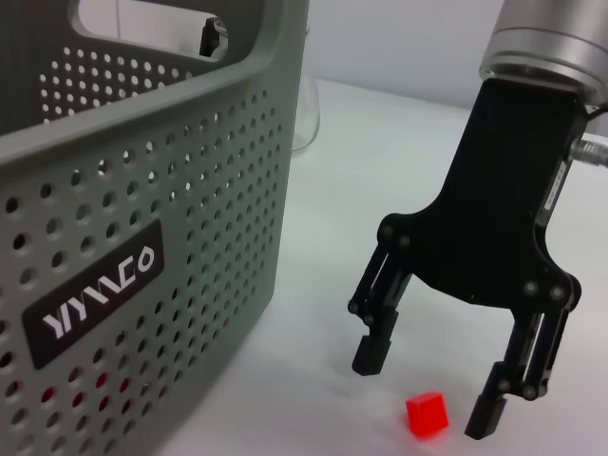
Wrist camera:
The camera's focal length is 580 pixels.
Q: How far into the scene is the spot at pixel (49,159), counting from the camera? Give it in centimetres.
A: The spot at pixel (49,159) appears at a camera distance of 14.3 cm.
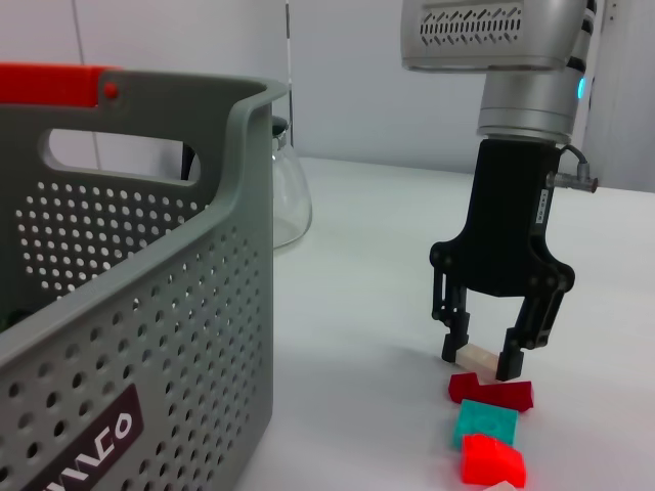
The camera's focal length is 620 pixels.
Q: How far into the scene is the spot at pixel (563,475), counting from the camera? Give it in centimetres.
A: The spot at pixel (563,475) appears at a camera distance of 32.9 cm.
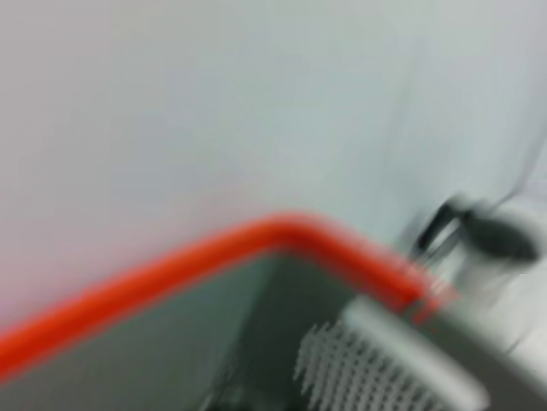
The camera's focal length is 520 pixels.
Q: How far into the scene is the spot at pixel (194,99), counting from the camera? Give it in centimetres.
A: The spot at pixel (194,99) appears at a camera distance of 31.5 cm.
